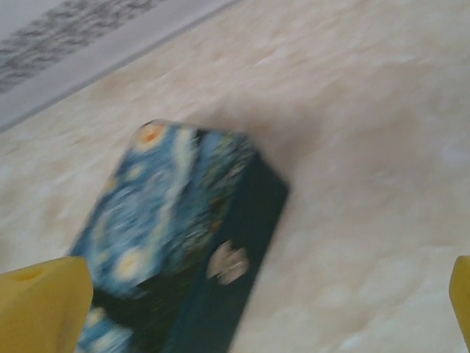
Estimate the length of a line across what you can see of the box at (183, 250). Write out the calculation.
Real span ~ 14.1 cm
Opposite edges: (91, 215), (254, 278)
Span in pixels = sqrt((254 - 91)**2 + (278 - 215)**2) = 175 px
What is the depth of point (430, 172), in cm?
27.1
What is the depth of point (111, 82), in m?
0.540
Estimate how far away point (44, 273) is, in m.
0.081
